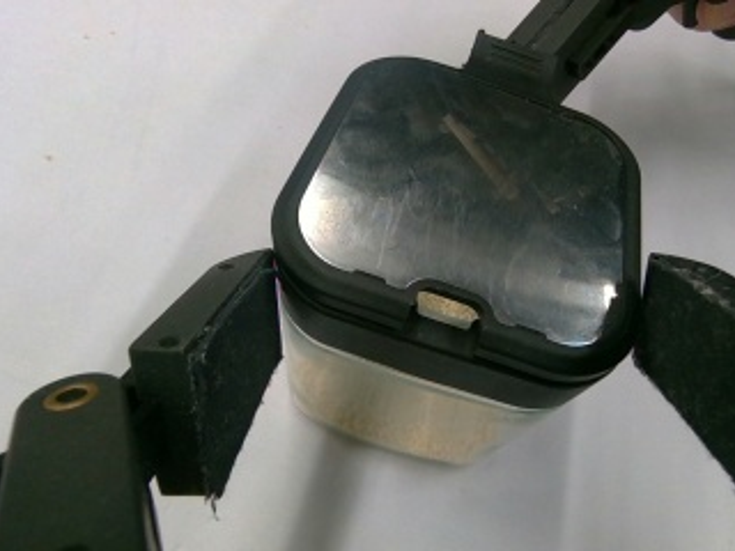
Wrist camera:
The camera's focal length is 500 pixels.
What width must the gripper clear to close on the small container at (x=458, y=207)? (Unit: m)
0.065 meters
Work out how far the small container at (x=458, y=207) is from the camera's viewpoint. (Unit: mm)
89 millimeters
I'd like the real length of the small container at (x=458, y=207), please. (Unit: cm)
10.2 centimeters
